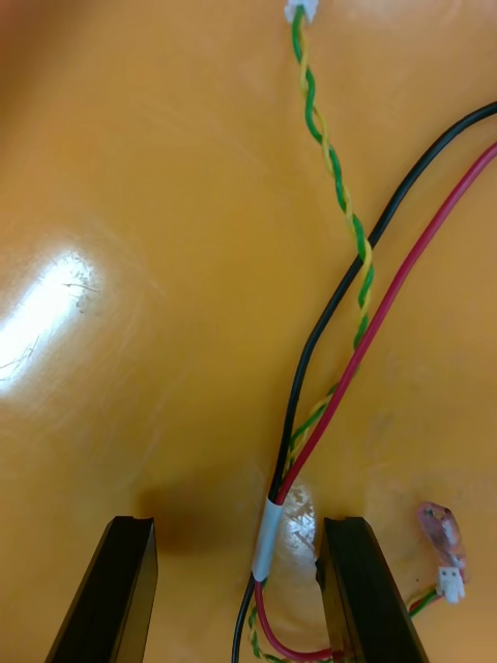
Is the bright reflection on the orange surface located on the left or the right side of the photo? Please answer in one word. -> Left
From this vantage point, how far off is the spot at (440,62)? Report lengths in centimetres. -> about 7.2 centimeters
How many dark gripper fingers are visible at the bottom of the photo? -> Two dark gripper fingers are visible at the bottom of the photo.
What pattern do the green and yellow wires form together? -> The green and yellow wires are twisted around each other in a spiral.
